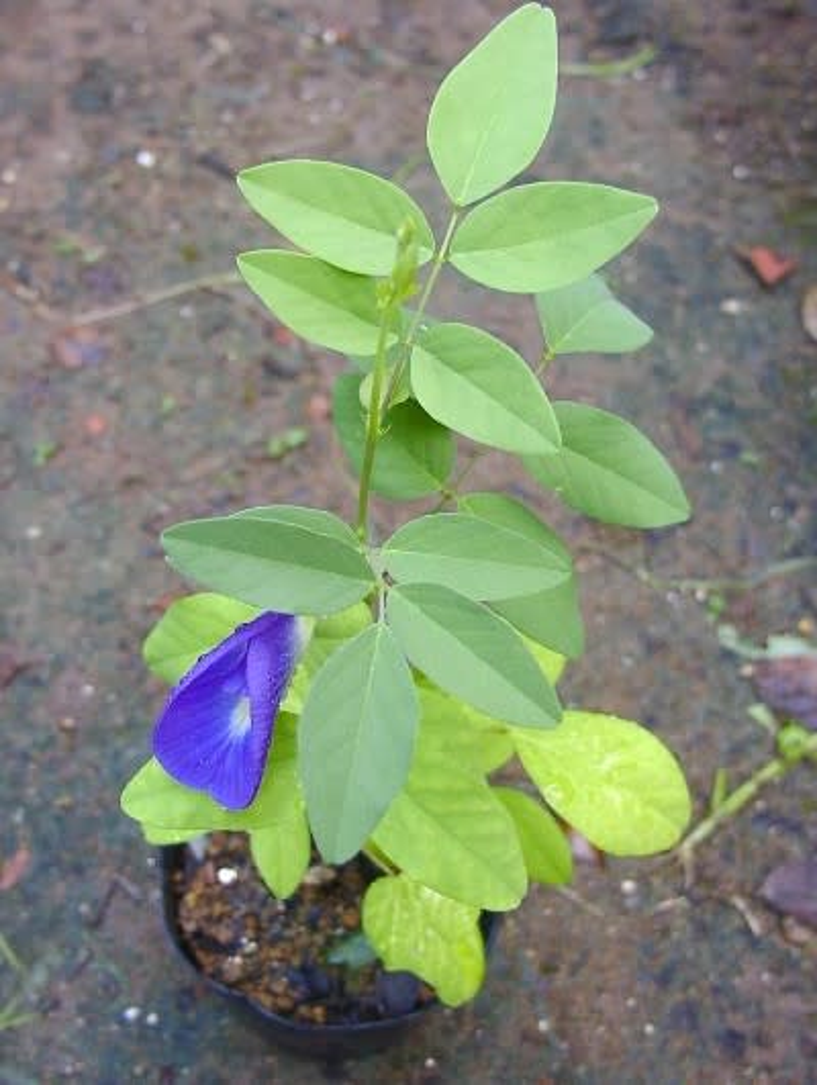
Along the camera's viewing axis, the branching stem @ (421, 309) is 45.9 cm out.
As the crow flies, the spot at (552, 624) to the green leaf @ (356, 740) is 7.6 cm.
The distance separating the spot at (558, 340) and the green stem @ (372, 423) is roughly 6.9 cm.
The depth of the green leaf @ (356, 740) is 42.4 cm.
